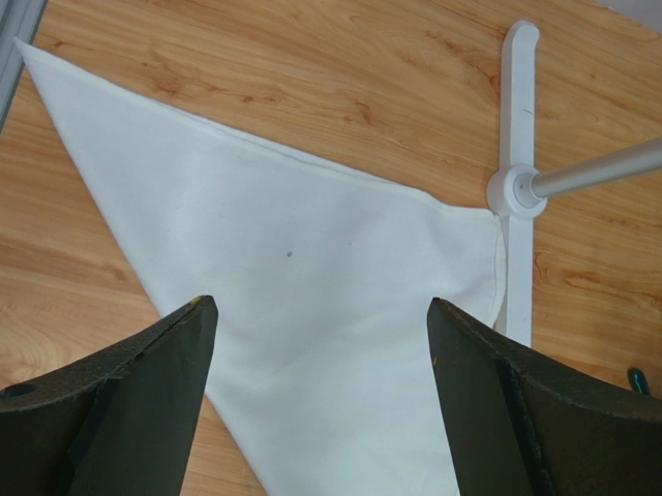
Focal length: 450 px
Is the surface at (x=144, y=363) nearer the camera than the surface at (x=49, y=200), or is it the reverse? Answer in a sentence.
The surface at (x=144, y=363) is the nearer one.

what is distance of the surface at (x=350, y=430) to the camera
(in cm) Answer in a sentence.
The camera is 40.0 cm from the surface at (x=350, y=430).

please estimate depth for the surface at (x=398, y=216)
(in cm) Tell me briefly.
Around 42.7 cm.

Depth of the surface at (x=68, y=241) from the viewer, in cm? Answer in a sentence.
It's about 35.2 cm away.

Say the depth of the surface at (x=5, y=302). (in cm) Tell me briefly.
33.5 cm or so.

